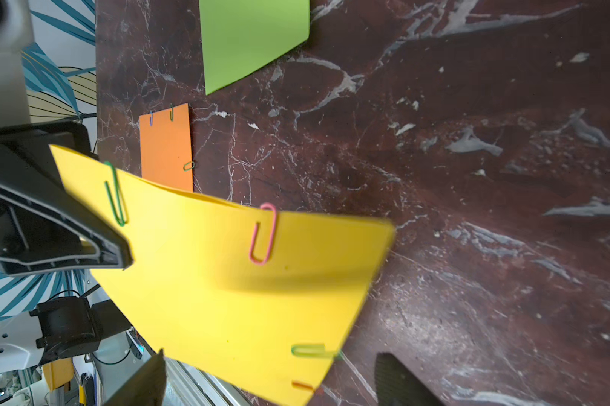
1. Would pushing the green clip at 115,193 toward the pink clip at 264,235 send it rightward in this image?
yes
2. In the camera's image, would moving the pink clip at 264,235 straight to the right head it toward the green clip at 115,193?
no
